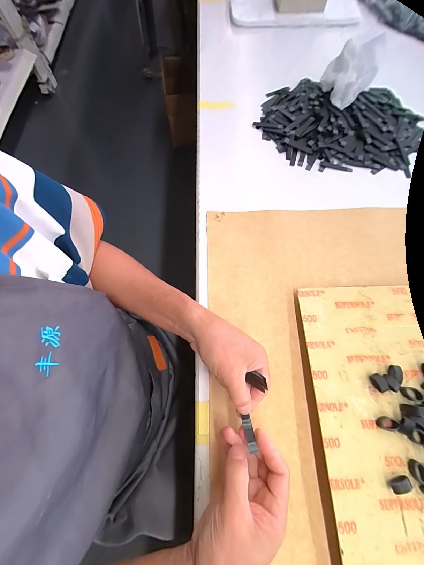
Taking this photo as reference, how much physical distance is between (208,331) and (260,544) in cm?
18.3

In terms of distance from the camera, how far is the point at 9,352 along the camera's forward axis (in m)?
0.160

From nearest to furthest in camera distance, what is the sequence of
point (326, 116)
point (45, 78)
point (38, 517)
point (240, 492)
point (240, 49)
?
1. point (38, 517)
2. point (240, 492)
3. point (326, 116)
4. point (240, 49)
5. point (45, 78)

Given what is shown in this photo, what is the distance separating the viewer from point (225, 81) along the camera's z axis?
69.9 cm

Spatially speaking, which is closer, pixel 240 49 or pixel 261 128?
pixel 261 128

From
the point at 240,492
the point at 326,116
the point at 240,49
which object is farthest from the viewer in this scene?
the point at 240,49

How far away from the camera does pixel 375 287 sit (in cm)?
32.9

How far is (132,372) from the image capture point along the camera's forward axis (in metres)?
0.297

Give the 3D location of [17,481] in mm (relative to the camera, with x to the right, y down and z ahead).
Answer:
(-128, 130, 151)

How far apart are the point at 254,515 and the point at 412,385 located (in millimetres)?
234

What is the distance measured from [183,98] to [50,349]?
123.9 centimetres

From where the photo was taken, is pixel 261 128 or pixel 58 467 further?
pixel 261 128

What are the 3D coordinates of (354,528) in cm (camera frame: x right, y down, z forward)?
(14.6, 25.2, 23.6)

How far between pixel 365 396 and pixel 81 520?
12.59 inches

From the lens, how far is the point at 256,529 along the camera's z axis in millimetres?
200

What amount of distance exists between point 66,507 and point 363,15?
1.096 metres

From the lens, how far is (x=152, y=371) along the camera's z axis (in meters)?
0.405

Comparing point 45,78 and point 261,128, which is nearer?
point 261,128

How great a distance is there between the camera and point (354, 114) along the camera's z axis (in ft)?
1.409

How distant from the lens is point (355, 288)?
33.1cm

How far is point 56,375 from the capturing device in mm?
189

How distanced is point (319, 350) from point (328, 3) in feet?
2.819

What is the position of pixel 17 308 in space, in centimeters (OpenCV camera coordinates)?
(-14.4, 1.9, 17.0)
